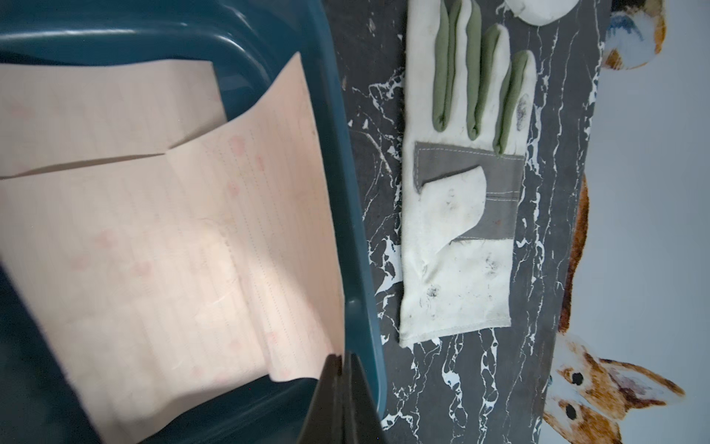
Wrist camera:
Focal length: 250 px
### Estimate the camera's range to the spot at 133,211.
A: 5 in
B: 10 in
A: 5 in

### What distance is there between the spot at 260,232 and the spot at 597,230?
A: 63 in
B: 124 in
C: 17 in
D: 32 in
C: 17 in

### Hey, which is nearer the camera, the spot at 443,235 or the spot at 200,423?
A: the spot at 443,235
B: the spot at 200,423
B: the spot at 200,423

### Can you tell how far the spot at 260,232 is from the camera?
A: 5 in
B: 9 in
A: 5 in

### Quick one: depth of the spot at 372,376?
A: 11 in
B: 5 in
B: 5 in

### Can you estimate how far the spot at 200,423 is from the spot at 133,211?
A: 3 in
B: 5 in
B: 5 in

